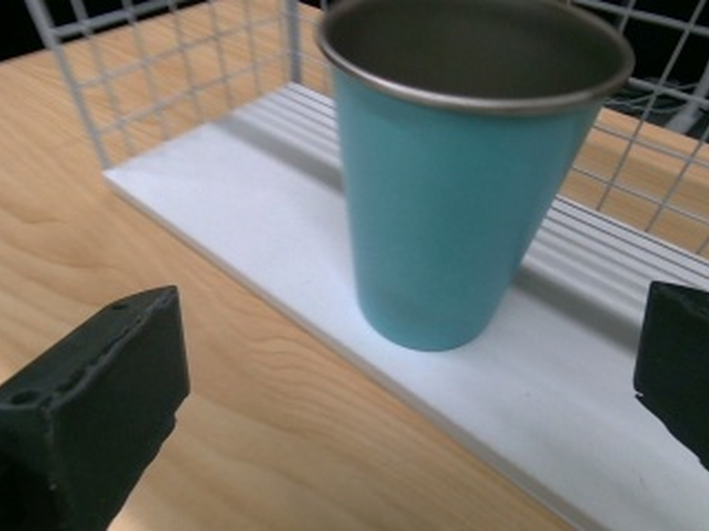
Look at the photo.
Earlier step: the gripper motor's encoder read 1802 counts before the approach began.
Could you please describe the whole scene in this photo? A teal cup with a metallic rim stands on a flat white board with wire grid panels around it, all on a light wooden surface. Two dark gripper fingers reach in from the left and right edges of the photo.
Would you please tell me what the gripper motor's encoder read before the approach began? 1802 counts
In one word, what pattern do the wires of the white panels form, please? Grid
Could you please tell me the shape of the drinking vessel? It is round and tapered, wider at the top than at the base.
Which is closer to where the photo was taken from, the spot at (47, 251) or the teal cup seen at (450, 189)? teal cup seen at (450, 189)
